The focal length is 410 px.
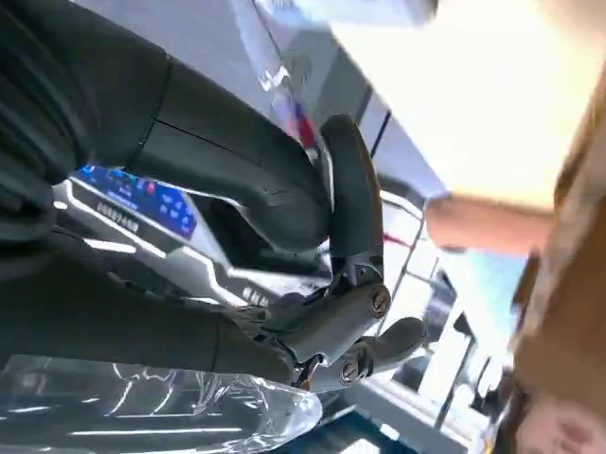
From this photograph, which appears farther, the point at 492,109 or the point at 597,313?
the point at 492,109

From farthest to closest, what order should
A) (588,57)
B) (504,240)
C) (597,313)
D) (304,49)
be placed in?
(304,49)
(504,240)
(588,57)
(597,313)

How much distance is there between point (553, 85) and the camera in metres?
0.209

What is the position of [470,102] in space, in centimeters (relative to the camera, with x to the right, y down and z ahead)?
(11.5, -8.6, 27.2)

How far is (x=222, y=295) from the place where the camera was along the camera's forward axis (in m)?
4.854

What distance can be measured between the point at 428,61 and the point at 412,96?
0.207 ft

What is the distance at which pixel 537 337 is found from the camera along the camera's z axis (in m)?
0.122

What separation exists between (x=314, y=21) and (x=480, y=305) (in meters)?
0.639

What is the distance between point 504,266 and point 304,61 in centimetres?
76.8

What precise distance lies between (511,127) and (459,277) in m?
0.455

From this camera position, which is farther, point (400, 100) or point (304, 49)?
point (304, 49)

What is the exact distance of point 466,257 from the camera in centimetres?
64.7

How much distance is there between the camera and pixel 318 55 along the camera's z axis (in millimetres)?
1101

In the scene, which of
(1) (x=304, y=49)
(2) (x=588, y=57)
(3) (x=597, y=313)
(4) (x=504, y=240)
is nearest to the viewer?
(3) (x=597, y=313)

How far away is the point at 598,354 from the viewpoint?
0.114 meters

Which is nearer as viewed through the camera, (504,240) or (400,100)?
(400,100)

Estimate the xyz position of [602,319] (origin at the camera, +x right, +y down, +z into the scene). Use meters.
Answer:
(0.090, 0.028, 0.114)

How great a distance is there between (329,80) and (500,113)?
891 millimetres

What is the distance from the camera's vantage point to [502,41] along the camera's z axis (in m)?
0.191

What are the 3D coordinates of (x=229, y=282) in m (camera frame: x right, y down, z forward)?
(-0.836, 0.643, 4.839)

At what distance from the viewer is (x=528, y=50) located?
189mm

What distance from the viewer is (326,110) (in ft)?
3.672

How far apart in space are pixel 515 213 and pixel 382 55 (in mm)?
368
